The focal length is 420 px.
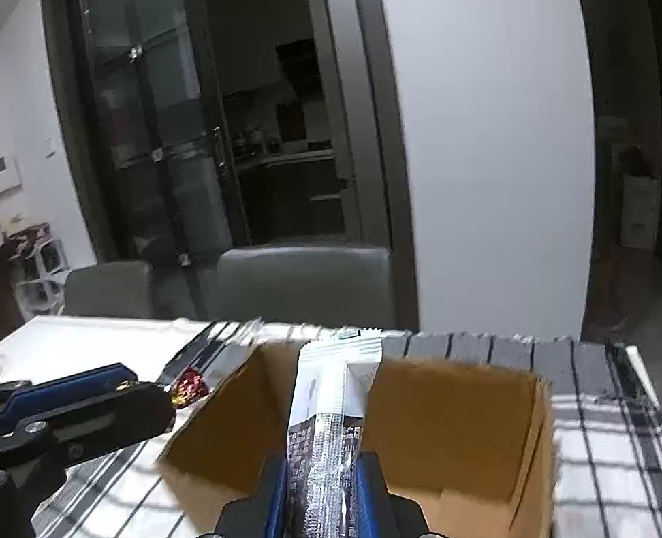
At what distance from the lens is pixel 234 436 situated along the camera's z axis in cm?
31.0

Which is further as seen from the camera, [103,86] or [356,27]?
[103,86]

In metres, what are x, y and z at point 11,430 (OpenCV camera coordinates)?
(-0.116, 0.051, 0.110)

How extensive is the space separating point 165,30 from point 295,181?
214.1 cm

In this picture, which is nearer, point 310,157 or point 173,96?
point 173,96

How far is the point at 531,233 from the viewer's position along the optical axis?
4.055 ft

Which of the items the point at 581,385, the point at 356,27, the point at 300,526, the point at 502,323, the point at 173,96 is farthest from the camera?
the point at 173,96

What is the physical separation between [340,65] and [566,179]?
861 millimetres

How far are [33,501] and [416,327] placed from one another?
1.504 metres

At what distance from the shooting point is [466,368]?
281 millimetres

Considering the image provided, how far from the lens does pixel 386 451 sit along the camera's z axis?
338 mm

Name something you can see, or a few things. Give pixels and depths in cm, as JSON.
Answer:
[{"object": "long wrapped snack bar", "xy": [324, 483], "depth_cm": 10.4}]

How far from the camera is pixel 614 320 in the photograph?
1.501 meters

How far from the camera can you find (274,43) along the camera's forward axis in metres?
3.332

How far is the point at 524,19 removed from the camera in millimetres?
985

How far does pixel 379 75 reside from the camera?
121.5 centimetres

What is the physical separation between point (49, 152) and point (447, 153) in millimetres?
1877

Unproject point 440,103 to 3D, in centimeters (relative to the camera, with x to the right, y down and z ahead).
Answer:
(32.7, -51.7, 118.5)
